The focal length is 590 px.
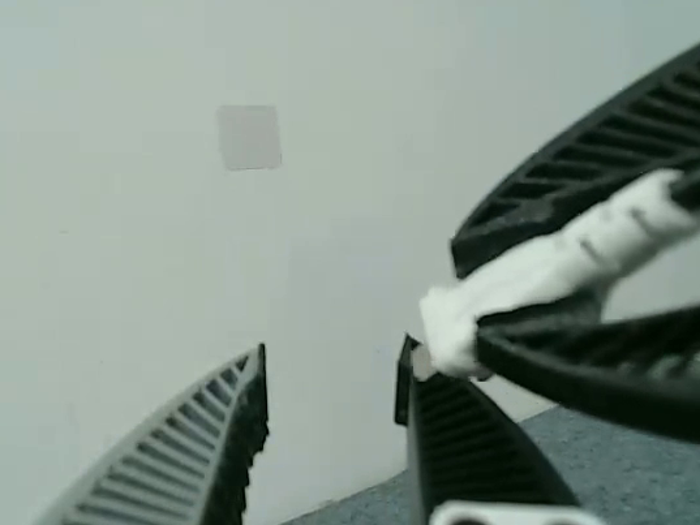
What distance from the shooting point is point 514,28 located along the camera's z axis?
2.163ft

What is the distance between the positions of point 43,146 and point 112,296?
0.129 meters

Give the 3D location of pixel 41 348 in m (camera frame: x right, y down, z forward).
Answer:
(-0.238, 0.066, 0.447)

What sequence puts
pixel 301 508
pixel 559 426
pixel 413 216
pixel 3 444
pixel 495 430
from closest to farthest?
pixel 495 430, pixel 3 444, pixel 301 508, pixel 413 216, pixel 559 426

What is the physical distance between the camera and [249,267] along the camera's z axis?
52.6cm

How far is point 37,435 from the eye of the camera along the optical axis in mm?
445

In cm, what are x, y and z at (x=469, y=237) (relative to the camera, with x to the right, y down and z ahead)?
(2.1, -0.4, 10.4)

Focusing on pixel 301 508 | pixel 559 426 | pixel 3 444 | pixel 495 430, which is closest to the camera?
pixel 495 430

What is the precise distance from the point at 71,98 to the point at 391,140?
29.6 cm

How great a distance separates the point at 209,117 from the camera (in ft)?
1.682

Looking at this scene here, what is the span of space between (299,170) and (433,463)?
478 mm

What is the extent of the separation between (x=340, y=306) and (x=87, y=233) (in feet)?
0.770

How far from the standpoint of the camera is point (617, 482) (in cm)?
54.8

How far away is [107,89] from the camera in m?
0.475

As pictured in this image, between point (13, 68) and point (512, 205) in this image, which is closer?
point (512, 205)

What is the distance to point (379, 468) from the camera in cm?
58.2

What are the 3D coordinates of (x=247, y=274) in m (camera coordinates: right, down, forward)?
(-0.093, 0.011, 0.525)

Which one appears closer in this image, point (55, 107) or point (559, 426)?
point (55, 107)

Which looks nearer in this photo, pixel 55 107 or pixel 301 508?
pixel 55 107

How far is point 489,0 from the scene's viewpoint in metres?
0.643

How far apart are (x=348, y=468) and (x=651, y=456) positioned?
29.1cm

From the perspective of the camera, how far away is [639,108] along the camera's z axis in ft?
0.330

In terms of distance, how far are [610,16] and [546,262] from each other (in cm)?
74.6
